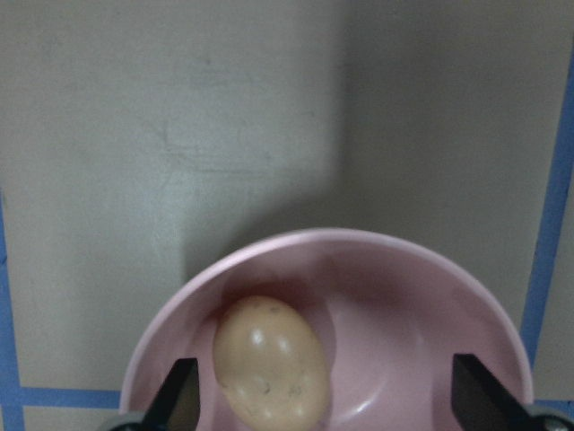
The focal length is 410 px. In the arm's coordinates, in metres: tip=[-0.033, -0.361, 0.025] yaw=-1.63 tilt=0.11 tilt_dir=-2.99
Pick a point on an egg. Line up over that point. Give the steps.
Egg: pixel (270, 363)
Where the gripper would land: (321, 366)
Offset right in the picture ~ -0.019 m
Offset up in the picture ~ 0.007 m
Picture right, in the arm's axes = (cos(yaw), sin(yaw)) = (cos(-1.63), sin(-1.63)) = (-0.059, -0.998)
Picture up, in the arm's axes = (-sin(yaw), cos(yaw)) = (0.998, -0.059)
Move = offset right * picture right + offset up * picture up = -0.019 * (-0.059, -0.998) + 0.007 * (0.998, -0.059) = (0.008, 0.019) m
Goal = tip + move = (-0.033, -0.361) + (0.008, 0.019) = (-0.025, -0.342) m
Distance to move = sqrt(0.008**2 + 0.019**2) = 0.021 m
Lined up before the move (within 0.02 m)? 0.021 >= 0.02, so no
